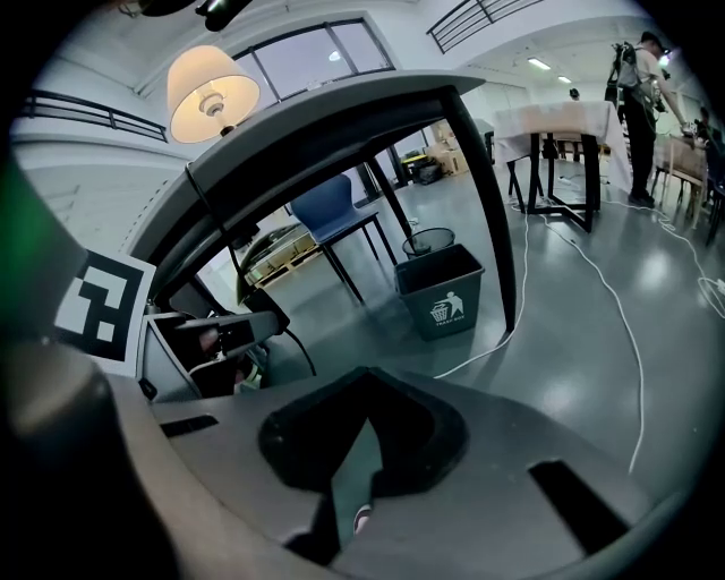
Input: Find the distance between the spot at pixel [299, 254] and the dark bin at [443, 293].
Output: I'd say 2.13m.
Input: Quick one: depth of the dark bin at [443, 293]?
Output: I'd estimate 0.48m.
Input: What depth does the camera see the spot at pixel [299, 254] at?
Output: 2.23m or so.
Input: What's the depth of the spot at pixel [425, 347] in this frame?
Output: 0.64m.
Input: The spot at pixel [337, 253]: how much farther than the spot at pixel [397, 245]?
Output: By about 0.53m.
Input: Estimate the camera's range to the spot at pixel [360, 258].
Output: It's 1.54m away.
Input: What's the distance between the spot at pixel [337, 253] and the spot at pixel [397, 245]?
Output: About 0.80m, straight-line.
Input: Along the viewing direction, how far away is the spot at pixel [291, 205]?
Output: That's 1.01m.
